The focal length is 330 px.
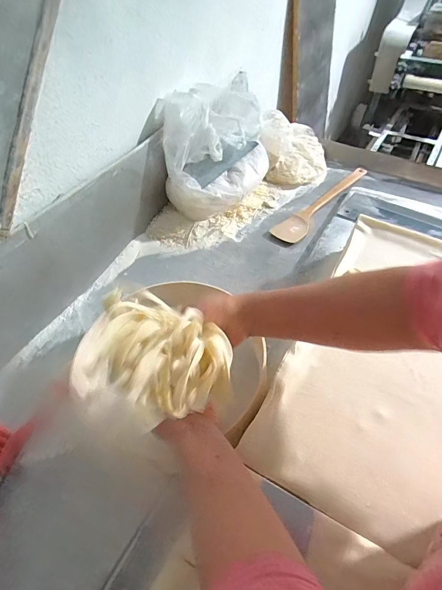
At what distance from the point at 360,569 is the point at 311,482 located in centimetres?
8.3

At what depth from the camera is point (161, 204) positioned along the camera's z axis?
0.809 metres

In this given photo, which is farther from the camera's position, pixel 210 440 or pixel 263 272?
pixel 263 272

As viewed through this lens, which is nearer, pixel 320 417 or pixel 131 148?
pixel 320 417

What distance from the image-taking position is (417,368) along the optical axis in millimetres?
463

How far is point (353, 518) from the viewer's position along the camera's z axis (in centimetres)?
35.8

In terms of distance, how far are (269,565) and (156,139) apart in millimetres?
713

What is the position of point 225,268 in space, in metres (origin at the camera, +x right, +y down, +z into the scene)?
(0.010, -0.059, 0.741)

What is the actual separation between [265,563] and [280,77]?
1.321 meters

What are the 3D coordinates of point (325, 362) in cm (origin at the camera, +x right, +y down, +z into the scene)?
(14.6, 9.5, 46.8)

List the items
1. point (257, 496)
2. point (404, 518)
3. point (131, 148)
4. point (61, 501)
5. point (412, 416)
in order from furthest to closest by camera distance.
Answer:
1. point (131, 148)
2. point (61, 501)
3. point (412, 416)
4. point (404, 518)
5. point (257, 496)

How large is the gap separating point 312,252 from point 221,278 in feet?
0.689

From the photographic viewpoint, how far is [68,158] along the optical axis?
56.2cm

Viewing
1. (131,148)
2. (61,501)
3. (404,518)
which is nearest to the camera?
(404,518)

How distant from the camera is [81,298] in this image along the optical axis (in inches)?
27.38

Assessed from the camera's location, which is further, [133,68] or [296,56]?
[296,56]

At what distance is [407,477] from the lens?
0.379 metres

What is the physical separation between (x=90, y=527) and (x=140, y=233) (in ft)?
1.879

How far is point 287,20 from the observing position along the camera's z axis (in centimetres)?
104.0

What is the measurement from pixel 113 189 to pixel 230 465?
540mm

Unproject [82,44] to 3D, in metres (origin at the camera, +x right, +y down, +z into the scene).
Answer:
(-0.208, -0.376, 0.501)

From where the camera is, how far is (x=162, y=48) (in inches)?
25.57

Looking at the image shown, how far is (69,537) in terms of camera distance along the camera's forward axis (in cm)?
45.2
